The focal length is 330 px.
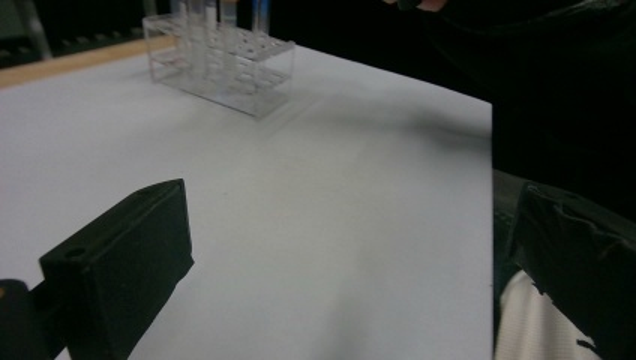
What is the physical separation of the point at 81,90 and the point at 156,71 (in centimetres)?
9.5

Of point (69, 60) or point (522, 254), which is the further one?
point (69, 60)

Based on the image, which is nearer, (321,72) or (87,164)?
(87,164)

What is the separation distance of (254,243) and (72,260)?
180 millimetres

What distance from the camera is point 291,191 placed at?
0.284 metres

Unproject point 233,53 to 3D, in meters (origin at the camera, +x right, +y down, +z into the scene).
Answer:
(-0.089, -0.134, 0.341)

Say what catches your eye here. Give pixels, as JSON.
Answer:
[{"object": "clear rack", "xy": [227, 71]}]

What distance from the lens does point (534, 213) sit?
0.079 meters

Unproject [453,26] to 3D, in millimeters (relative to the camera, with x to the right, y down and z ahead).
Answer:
(147, -168, 352)

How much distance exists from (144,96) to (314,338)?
13.09 inches

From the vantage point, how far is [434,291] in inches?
8.80

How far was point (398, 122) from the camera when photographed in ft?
1.402

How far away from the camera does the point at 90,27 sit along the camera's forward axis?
6.715 ft

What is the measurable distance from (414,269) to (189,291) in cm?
15.3

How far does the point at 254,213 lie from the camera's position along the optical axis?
0.837ft

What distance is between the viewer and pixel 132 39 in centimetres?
224.1

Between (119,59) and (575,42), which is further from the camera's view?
(119,59)

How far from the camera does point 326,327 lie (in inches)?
7.52
